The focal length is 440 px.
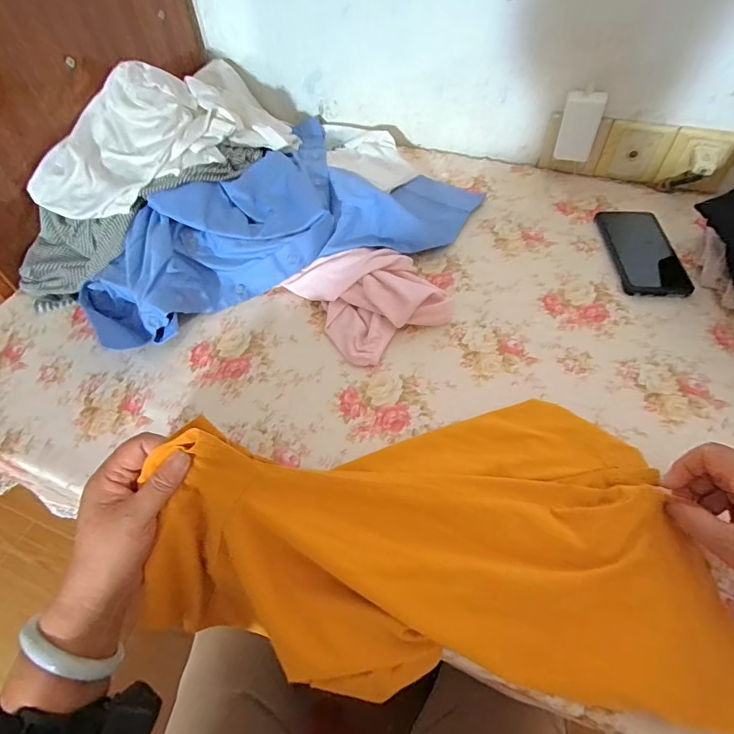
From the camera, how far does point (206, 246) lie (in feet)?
1.900

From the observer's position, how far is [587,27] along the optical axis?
58.4 centimetres

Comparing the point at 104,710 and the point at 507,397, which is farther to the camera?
the point at 507,397

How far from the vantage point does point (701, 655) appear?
11.74 inches

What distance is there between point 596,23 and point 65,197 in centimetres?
72.1

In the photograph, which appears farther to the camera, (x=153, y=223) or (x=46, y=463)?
(x=153, y=223)

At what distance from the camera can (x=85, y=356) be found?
523 millimetres

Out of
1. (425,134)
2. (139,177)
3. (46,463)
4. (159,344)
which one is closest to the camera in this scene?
(46,463)

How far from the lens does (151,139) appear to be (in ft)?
1.934

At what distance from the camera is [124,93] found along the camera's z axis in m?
0.594

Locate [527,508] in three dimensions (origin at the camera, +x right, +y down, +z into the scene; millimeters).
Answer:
(130, 115, 359)

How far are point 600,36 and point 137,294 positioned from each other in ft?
2.221

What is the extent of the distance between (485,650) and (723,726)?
5.89 inches

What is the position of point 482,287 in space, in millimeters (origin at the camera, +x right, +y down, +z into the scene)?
(145, -100, 556)

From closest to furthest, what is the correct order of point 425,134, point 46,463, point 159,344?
1. point 46,463
2. point 159,344
3. point 425,134

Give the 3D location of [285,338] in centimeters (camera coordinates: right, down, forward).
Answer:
(-9.5, -3.4, 52.0)

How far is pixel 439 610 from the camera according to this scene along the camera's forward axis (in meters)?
0.321

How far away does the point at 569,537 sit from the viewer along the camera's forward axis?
342 millimetres

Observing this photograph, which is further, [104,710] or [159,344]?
[159,344]

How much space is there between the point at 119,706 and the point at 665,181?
2.922 ft

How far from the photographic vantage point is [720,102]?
59.6 centimetres

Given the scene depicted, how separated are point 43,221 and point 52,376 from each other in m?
0.232

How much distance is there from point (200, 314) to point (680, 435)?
53.6cm
